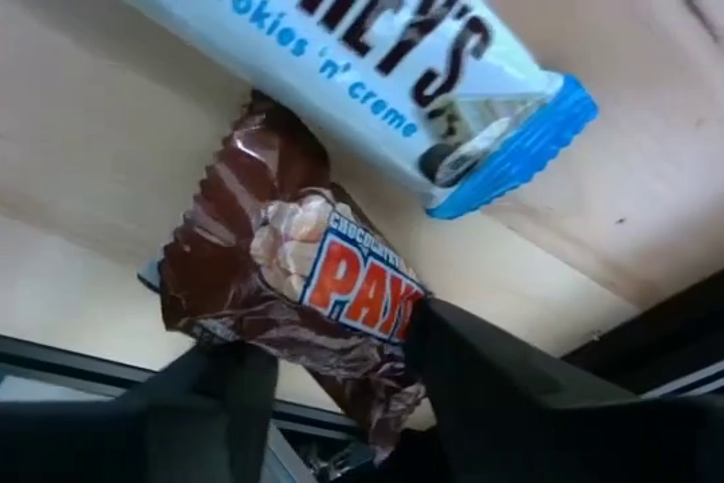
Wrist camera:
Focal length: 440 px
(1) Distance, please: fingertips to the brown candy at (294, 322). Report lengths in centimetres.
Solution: 3.4 cm
